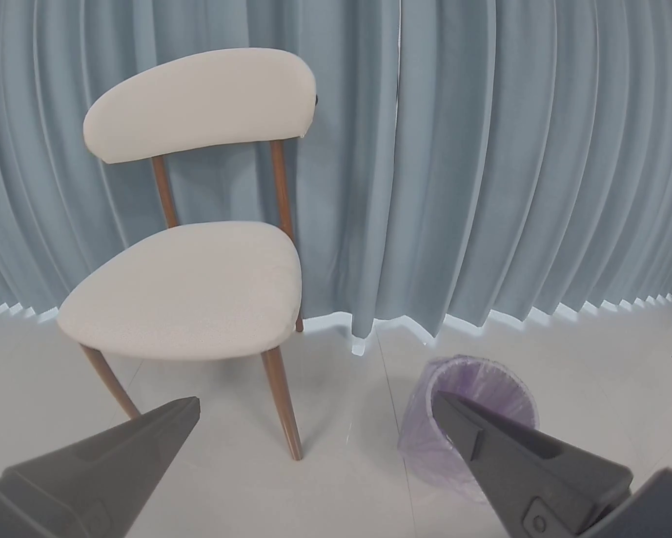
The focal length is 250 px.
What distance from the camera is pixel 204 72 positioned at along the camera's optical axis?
1.145ft

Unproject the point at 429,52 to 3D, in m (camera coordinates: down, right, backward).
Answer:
(-0.475, 0.216, -0.441)

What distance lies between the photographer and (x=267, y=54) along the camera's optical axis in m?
0.349

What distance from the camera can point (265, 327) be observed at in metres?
0.279

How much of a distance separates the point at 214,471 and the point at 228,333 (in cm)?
46.1

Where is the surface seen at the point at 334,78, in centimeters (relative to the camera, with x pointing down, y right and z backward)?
(-41.8, 0.5, -47.7)

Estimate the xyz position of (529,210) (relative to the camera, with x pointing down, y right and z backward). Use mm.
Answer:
(-184, 618, -689)

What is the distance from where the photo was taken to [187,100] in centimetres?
36.7

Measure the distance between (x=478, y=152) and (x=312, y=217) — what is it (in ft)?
1.430

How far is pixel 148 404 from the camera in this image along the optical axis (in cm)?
54.6

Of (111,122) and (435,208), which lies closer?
(111,122)

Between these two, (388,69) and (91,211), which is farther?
(91,211)

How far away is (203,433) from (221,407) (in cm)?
8.6

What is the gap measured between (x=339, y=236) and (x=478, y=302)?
536 mm

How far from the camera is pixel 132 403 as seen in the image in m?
0.380

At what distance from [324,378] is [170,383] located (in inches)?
18.37

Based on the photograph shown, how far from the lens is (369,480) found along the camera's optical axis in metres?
0.461

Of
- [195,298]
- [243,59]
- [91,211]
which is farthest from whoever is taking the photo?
[91,211]

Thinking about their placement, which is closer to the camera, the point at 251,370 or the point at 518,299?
the point at 251,370

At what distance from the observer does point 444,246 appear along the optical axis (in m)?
0.689

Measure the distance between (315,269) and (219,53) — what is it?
582mm

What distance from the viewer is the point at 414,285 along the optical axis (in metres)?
0.821

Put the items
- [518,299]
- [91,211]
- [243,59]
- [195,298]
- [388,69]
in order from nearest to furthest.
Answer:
1. [195,298]
2. [243,59]
3. [388,69]
4. [91,211]
5. [518,299]
